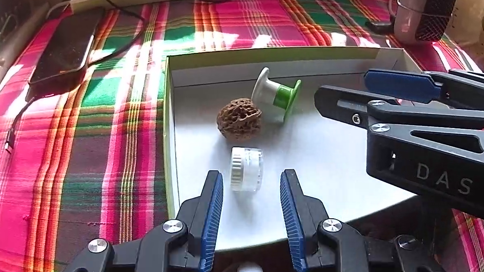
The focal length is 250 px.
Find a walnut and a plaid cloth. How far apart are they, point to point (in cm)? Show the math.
Walnut: pixel (237, 120), depth ≈ 16.6 cm
Plaid cloth: pixel (82, 175), depth ≈ 15.2 cm
Difference across the image ≈ 12.2 cm
Depth difference = 16.6 - 15.2 = 1.4 cm
Straight-line distance = √(difference across the image² + depth difference²) = √(12.2² + 1.4²) = 12.3 cm
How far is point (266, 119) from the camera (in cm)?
20.0
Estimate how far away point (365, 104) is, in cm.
11.7
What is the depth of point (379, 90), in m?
0.162
